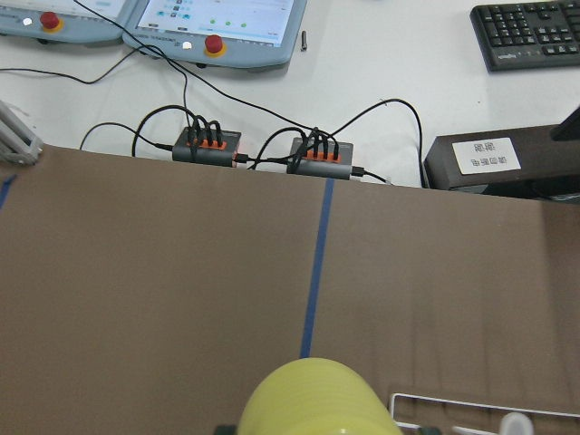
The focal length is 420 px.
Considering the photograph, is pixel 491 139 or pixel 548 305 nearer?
pixel 548 305

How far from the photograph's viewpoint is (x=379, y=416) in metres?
0.14

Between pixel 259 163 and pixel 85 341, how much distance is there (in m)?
0.33

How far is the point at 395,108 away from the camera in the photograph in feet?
2.24

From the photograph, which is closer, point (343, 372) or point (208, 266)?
point (343, 372)

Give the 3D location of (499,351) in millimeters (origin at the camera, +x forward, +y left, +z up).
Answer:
(433, -216, -140)

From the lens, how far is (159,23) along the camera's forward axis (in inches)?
28.98

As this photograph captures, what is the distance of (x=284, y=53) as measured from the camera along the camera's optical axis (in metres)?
0.70

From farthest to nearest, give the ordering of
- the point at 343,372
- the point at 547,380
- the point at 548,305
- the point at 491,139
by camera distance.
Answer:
the point at 491,139 → the point at 548,305 → the point at 547,380 → the point at 343,372

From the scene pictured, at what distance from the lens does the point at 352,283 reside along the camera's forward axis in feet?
1.53

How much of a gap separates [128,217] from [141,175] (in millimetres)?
57

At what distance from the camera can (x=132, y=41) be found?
723mm

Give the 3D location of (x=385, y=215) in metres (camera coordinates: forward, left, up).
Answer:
(0.496, -0.112, 0.001)

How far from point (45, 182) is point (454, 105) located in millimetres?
611

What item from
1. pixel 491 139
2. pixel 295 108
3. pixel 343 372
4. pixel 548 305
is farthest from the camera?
pixel 295 108

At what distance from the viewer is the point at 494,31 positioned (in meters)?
0.72

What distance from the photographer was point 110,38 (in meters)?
0.73

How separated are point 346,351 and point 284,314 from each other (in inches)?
2.99

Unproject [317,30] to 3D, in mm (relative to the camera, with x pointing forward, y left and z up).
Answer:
(757, -48, 336)

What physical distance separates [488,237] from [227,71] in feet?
1.63

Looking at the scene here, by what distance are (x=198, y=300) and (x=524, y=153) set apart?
0.46 m

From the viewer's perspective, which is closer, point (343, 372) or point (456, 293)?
point (343, 372)

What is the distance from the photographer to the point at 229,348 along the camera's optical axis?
1.447 feet
